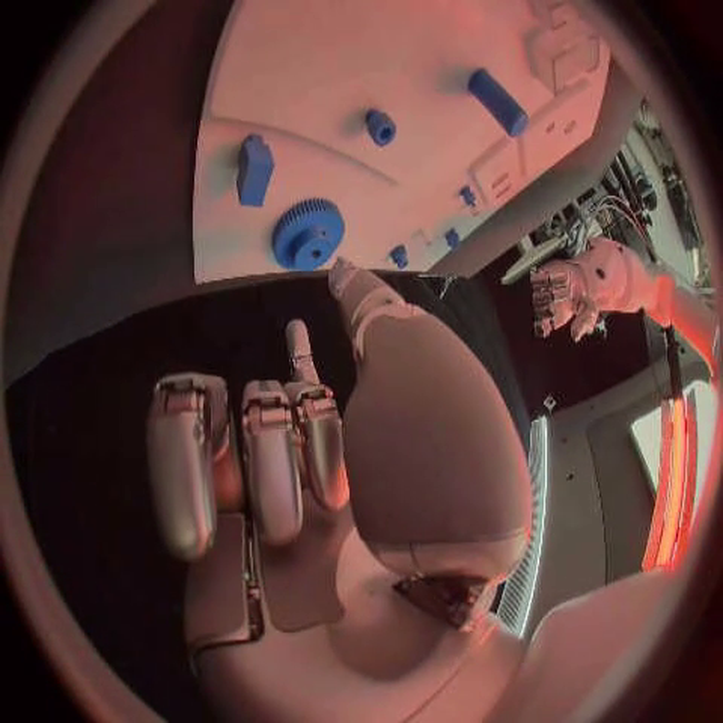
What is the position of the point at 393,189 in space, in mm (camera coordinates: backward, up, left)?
(-151, 119, -33)

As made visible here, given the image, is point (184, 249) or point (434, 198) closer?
point (184, 249)

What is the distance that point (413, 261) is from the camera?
315 millimetres

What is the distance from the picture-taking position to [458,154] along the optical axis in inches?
5.14

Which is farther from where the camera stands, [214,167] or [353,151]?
[353,151]

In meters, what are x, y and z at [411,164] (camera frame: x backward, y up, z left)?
(-0.123, 0.118, -0.042)

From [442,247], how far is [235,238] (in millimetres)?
318

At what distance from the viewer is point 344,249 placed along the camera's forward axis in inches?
8.01

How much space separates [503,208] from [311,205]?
0.342m

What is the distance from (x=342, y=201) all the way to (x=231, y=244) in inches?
3.52

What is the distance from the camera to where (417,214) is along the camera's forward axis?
0.201 m

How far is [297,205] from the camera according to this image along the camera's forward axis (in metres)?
0.125

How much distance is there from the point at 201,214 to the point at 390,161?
125 millimetres

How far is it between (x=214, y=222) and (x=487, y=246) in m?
0.553

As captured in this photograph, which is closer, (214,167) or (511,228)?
(214,167)

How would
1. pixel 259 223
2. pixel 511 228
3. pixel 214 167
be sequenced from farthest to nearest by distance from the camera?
pixel 511 228 > pixel 259 223 > pixel 214 167

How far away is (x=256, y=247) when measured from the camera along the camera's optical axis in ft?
0.457

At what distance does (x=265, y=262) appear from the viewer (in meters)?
0.160

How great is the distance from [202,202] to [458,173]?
21.9 centimetres

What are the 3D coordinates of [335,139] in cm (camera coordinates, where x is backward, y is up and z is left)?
(-8.3, 9.4, 1.1)

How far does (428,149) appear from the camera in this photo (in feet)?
0.375

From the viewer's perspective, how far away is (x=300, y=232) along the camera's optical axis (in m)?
0.136

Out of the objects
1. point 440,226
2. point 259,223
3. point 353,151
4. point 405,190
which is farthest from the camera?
point 440,226
